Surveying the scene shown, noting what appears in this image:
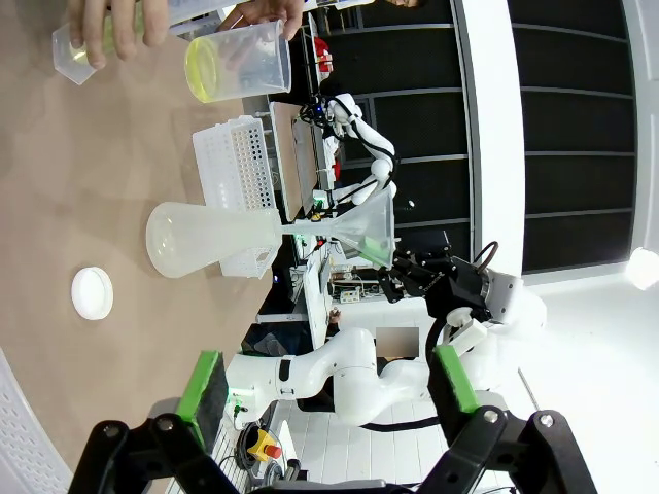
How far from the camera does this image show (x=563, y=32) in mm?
3394

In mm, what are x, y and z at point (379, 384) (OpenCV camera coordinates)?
(116, 295, 802)

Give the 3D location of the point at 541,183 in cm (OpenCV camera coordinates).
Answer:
(278.9, -92.0, 426.9)

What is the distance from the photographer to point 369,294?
5.269m

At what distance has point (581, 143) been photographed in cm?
398.7

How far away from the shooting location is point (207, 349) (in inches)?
22.75

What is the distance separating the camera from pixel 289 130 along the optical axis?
75.71 inches

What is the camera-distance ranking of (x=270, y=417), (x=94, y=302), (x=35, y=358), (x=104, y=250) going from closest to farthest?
1. (x=35, y=358)
2. (x=94, y=302)
3. (x=104, y=250)
4. (x=270, y=417)

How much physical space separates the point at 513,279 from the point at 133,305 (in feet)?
1.535

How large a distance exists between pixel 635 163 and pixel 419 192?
346.7 centimetres

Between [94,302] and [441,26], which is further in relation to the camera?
[441,26]

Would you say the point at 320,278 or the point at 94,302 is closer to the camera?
the point at 94,302

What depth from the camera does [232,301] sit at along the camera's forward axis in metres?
0.705

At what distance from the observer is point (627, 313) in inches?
145.83

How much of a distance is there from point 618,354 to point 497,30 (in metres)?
3.937

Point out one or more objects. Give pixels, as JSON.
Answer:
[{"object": "clear beaker", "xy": [245, 59]}]

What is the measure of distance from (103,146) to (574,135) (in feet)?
17.051

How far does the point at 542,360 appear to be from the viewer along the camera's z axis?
11.201 feet
